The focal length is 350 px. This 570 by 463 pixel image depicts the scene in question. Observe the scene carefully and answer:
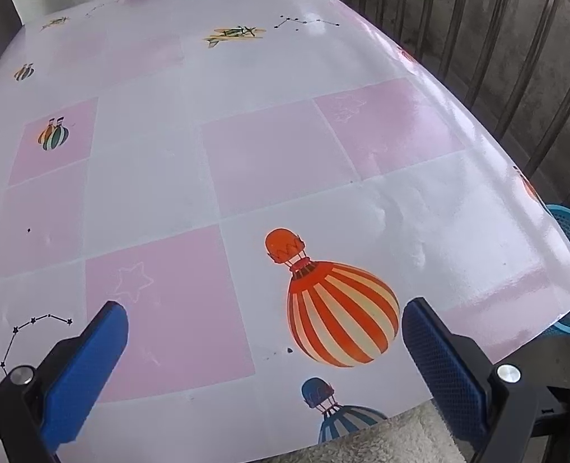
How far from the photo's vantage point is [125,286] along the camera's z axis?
199 millimetres

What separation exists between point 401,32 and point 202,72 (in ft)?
3.85

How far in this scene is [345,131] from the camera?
10.31 inches

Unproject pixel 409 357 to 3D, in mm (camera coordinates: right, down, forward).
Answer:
(69, 70, 174)

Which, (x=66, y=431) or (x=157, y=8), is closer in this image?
(x=66, y=431)

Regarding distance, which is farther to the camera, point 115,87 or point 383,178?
point 115,87

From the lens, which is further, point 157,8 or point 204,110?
point 157,8

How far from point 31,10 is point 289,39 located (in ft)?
2.45

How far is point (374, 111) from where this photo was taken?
0.27 meters

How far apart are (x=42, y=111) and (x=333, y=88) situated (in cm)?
32.1

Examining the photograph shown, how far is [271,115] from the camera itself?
275mm

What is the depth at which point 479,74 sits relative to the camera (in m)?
0.84

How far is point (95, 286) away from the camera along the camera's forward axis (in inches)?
7.81

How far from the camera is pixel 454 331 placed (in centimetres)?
17.8

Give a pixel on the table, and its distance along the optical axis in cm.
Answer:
(174, 167), 24.9 cm

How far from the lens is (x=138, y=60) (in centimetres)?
34.1

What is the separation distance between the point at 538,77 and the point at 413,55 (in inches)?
21.61

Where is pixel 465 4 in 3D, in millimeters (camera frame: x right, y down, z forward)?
(568, -680, 783)
